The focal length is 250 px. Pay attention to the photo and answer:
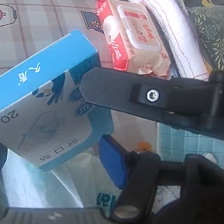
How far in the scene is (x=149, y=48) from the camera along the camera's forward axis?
455 mm

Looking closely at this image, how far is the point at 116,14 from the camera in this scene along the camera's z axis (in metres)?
0.457

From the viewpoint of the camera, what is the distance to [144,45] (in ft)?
1.482

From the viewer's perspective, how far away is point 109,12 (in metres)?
0.462

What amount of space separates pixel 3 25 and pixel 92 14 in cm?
19.9

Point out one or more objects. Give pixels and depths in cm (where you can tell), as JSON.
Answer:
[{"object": "white rolled towel", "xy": [168, 20], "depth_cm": 49.8}, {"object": "blue box", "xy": [37, 107]}, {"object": "white plastic bag", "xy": [37, 183]}]

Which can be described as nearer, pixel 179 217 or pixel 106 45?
pixel 179 217

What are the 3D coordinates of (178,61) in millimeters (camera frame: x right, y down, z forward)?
(138, -97, 487)

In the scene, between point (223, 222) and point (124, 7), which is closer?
point (223, 222)

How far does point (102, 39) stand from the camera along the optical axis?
48.7 cm

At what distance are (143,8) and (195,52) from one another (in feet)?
0.499

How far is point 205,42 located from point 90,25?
0.265 m

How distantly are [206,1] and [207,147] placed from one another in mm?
471

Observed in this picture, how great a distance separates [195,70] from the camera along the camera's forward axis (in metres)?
0.466

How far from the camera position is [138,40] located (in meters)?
0.448

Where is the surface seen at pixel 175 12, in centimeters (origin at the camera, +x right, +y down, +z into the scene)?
(14.3, -20.4, 48.9)

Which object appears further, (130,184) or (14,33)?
(14,33)

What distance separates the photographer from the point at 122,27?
447 millimetres
